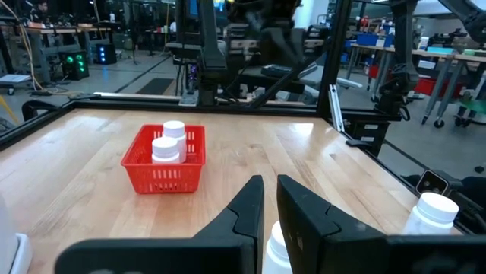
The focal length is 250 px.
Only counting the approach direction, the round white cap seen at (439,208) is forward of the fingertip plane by 13 cm.
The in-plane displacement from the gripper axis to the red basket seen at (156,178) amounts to 14 cm left and 12 cm down.
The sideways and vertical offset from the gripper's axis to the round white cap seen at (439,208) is 21 cm right and 11 cm down.
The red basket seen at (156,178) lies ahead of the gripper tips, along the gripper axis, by 21 cm.
